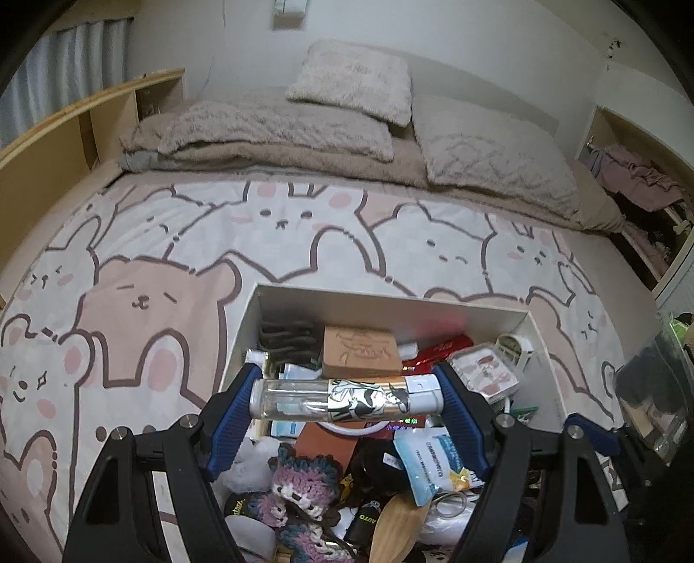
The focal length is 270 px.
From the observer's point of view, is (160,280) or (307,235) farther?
(307,235)

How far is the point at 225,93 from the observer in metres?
0.78

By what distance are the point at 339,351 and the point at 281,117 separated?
2.159 ft

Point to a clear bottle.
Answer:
(342, 398)

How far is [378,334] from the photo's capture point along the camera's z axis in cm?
27.4

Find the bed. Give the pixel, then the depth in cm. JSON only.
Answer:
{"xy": [303, 242], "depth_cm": 45.9}

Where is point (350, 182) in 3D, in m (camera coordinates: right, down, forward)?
(0.015, -0.296, 0.642)

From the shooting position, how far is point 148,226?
1.411 feet

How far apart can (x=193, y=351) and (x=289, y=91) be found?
747 millimetres

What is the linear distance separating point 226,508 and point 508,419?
0.20 metres

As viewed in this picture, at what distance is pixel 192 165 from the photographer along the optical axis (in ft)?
1.90

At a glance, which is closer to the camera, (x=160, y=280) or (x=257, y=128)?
(x=160, y=280)

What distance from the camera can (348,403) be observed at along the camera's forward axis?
9.9cm

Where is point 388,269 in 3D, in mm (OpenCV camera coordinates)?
(74, -45, 438)

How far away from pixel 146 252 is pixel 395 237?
47.9 cm

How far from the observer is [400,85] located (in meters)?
0.64

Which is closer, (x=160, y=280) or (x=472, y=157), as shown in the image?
(x=160, y=280)

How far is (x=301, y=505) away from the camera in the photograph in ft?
0.39

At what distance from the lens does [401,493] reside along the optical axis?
0.523 feet
